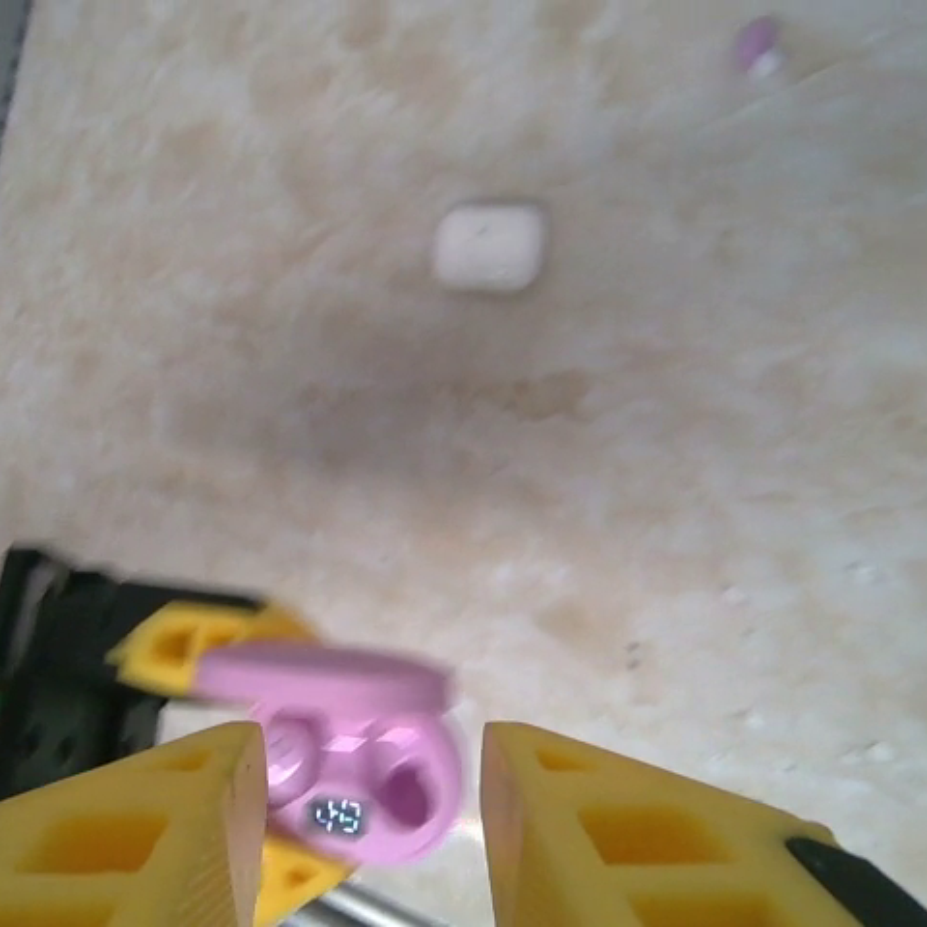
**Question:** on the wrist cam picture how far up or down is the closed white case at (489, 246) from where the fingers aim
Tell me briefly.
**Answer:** 5 mm up.

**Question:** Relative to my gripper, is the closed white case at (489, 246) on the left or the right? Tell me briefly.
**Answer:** Looks like right.

